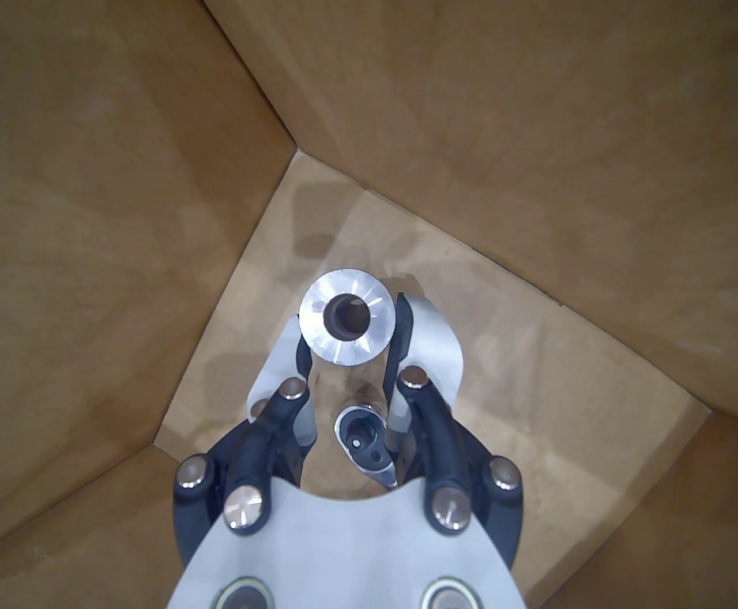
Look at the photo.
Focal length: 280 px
- how much further is the spot at pixel (601, 570) than the spot at pixel (103, 193) from the cam
No need to be exact.
- 0.07 m.
- Judging from the image, how far is the spot at pixel (379, 205) from the bare box floor at (519, 374)? No need to be exact.
- 0.13 m.
- Quick one: depth of the bare box floor at (519, 374)? No need to be exact.
- 0.16 m.
